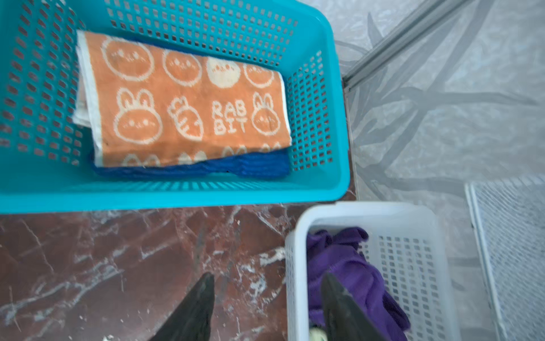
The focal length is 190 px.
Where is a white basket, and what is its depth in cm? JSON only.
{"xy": [297, 266], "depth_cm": 20.6}
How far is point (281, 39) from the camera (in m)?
0.309
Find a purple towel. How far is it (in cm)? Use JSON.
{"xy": [348, 266], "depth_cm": 25.1}
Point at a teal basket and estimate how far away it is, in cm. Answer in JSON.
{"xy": [176, 195], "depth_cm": 17.6}
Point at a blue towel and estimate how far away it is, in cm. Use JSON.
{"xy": [236, 168], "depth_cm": 29.2}
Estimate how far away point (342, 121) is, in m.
0.266
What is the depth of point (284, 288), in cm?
30.3
